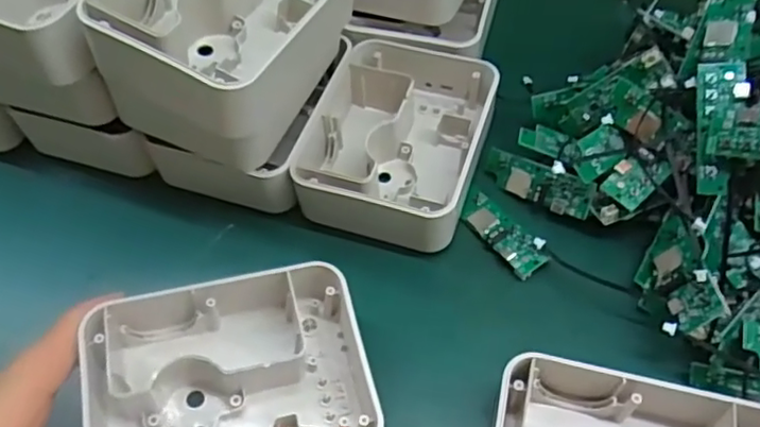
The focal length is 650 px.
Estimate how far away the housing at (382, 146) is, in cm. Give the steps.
Edge pixels: (420, 47), (366, 237)
Actual size ≈ 12.6 cm
Size in pixels = √((420 − 366)² + (237 − 47)²) = 198 px
Depth = focal length × actual size / size in pixels = 650 × 12.6 / 198 = 41.4 cm
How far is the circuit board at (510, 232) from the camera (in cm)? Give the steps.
Edge pixels: (469, 193), (540, 267)
Actual size ≈ 6.1 cm
Size in pixels = √((540 − 469)² + (267 − 193)²) = 103 px
Depth = focal length × actual size / size in pixels = 650 × 6.1 / 103 = 38.5 cm
